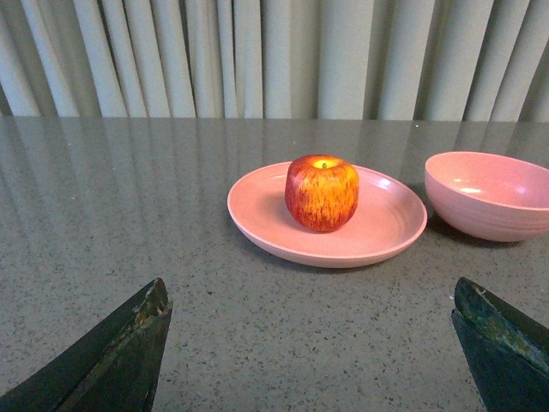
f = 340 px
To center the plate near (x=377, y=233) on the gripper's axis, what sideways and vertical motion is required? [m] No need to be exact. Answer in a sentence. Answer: To center the plate near (x=377, y=233) on the tool axis, the gripper moves 0.09 m to the right and 0.12 m down.
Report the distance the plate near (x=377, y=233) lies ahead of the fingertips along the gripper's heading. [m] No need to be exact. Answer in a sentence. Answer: The approach-axis offset between the TCP and the plate near (x=377, y=233) is 0.20 m.
